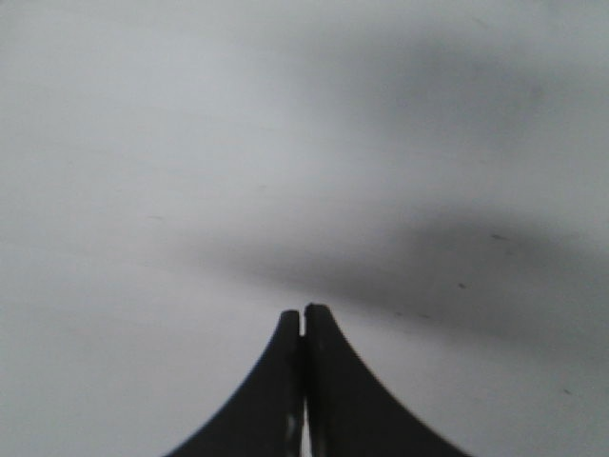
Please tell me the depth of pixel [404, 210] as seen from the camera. 20.8 cm.
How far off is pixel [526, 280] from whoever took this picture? About 21.7 cm.
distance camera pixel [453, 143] It's about 19.9 cm away.
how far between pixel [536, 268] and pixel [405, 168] Looks like 7.8 cm.
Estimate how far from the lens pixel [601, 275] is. 21.6 cm, roughly.
